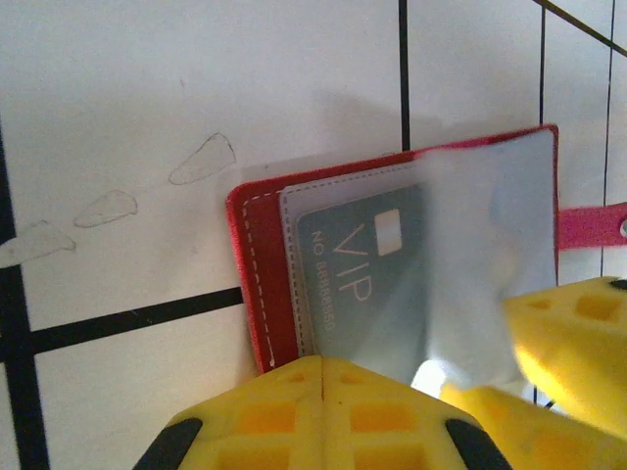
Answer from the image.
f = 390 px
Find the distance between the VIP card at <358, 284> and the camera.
9.7 cm
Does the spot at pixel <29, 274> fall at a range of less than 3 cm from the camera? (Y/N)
N
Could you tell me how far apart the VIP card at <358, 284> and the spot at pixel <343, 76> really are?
5.4 cm
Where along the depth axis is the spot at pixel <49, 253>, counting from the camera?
6.3 cm
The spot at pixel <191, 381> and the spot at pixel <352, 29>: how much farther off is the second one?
2.1 cm
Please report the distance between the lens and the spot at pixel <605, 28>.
22.3 cm
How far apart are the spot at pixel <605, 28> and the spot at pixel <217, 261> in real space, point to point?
26.8 cm
